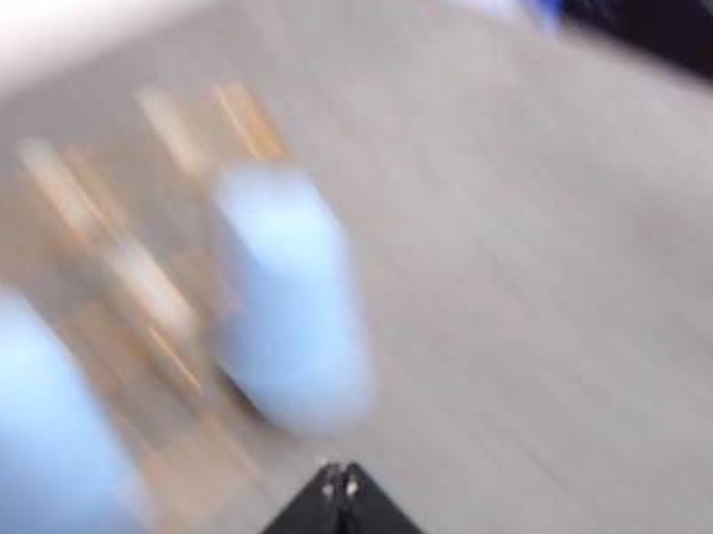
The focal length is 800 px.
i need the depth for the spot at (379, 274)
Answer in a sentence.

From where the picture was taken, the spot at (379, 274) is about 0.665 metres away.

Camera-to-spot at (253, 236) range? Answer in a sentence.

Judging by eye, the spot at (253, 236) is 0.443 metres from the camera.

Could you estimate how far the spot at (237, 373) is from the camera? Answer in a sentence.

The spot at (237, 373) lies at roughly 0.514 metres from the camera.

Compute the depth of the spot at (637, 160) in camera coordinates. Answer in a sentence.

Judging by eye, the spot at (637, 160) is 0.801 metres from the camera.

